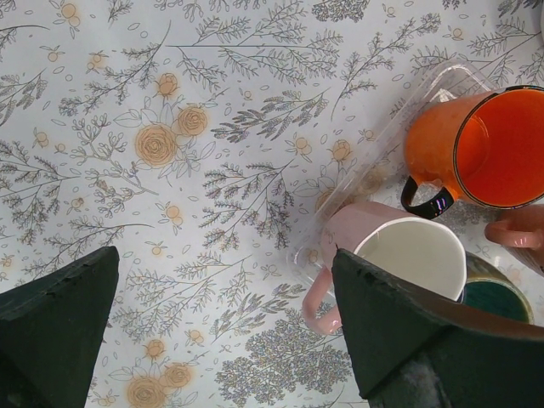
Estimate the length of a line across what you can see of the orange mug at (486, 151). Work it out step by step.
Real span ~ 8.5 cm
Opposite edges: (479, 95), (494, 208)
Apparent span = sqrt((494 - 479)**2 + (208 - 95)**2) = 114 px
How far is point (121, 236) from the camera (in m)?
0.36
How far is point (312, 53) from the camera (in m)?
0.33
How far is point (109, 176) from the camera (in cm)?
34.9
